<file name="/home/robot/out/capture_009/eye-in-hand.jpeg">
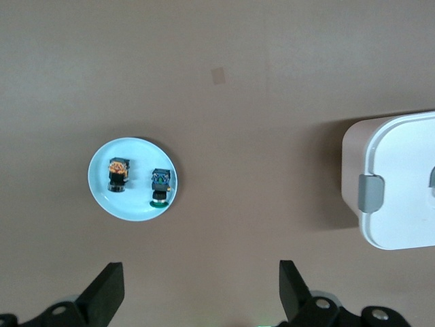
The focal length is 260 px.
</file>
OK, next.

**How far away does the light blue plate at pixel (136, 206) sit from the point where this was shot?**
57.7 cm

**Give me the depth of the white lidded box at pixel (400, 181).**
41.8 cm

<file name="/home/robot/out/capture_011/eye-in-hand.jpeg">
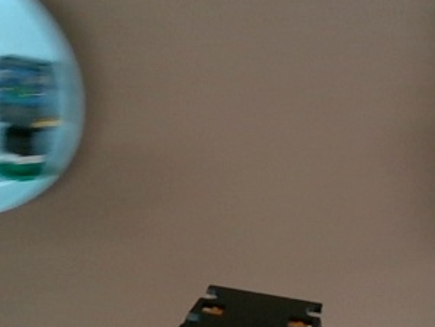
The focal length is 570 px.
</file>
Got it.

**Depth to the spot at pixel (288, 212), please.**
45.3 cm

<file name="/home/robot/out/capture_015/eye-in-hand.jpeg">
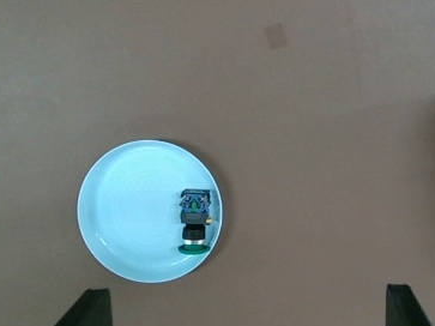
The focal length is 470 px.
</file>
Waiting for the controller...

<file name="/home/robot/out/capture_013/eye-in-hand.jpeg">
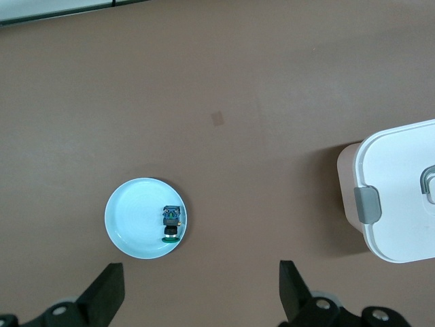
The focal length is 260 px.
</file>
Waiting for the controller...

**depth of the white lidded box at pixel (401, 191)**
44.5 cm

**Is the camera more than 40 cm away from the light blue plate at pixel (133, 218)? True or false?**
True

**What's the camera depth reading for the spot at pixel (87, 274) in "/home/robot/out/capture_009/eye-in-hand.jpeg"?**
62.9 cm

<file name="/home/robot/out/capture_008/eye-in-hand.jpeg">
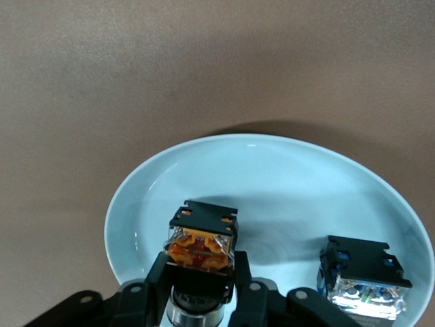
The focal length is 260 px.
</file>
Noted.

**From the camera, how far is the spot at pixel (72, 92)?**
14.1 cm

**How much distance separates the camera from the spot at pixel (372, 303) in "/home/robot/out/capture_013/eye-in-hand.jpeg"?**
61.4 cm

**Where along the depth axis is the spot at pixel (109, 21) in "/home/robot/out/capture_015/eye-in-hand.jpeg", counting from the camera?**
60.0 cm

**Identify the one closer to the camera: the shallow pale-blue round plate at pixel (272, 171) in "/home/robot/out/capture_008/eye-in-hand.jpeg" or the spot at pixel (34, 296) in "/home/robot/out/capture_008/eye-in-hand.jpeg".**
The shallow pale-blue round plate at pixel (272, 171) in "/home/robot/out/capture_008/eye-in-hand.jpeg"

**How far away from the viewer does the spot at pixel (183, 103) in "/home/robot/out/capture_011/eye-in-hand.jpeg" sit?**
41.6 cm

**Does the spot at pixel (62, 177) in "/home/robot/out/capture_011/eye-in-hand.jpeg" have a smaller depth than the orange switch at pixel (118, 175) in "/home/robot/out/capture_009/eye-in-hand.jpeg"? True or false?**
True

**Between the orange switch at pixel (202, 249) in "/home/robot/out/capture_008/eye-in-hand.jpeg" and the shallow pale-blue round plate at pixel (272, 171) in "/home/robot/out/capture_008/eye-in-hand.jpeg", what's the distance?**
5.3 cm

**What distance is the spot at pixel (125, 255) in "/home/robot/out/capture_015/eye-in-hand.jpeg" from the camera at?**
63.6 cm

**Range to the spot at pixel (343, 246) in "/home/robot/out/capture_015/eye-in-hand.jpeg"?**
60.3 cm

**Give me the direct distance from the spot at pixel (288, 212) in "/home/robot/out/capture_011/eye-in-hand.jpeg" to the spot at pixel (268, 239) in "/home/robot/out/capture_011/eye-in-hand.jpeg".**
3.0 cm

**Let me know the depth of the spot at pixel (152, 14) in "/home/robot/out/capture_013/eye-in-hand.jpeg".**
57.9 cm

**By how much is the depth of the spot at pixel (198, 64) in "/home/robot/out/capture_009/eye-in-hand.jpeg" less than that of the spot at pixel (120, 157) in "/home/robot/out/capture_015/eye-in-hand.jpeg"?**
11.6 cm

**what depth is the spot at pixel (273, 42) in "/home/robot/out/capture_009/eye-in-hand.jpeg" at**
49.6 cm

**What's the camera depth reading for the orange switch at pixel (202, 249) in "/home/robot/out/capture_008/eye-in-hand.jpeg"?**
13.4 cm

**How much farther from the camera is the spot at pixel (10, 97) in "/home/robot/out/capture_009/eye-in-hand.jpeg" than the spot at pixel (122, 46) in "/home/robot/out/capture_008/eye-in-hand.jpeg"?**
38.5 cm

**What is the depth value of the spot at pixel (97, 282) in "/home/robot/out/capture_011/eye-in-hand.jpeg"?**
47.1 cm

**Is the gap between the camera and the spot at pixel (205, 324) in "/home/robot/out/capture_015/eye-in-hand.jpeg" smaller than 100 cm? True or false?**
True

